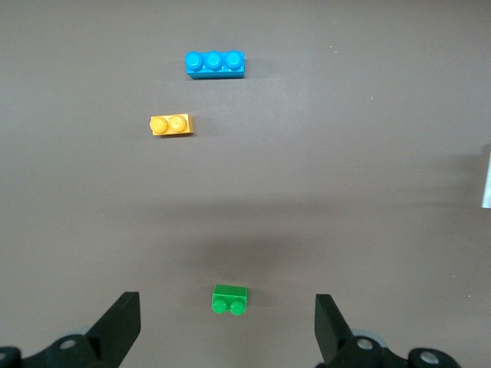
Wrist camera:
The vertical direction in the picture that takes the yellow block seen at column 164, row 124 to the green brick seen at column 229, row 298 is down.
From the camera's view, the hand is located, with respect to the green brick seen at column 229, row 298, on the right.
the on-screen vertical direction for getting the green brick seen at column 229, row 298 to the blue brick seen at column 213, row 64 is up
